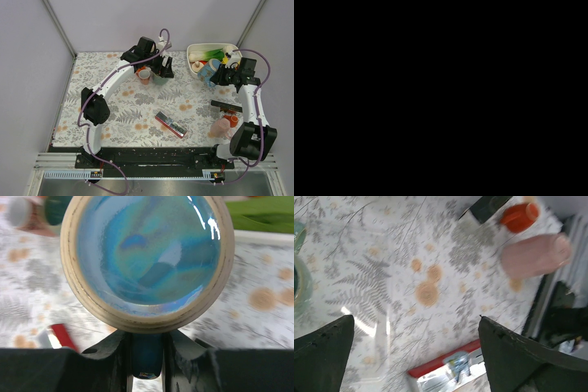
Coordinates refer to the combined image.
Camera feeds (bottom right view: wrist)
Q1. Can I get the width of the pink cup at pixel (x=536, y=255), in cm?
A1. Probably around 7.7cm.

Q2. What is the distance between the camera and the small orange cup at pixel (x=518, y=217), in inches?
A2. 18.5in.

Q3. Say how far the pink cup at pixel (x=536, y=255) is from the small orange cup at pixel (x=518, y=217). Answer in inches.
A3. ~4.1in

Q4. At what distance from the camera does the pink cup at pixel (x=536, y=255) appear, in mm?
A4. Approximately 420mm.

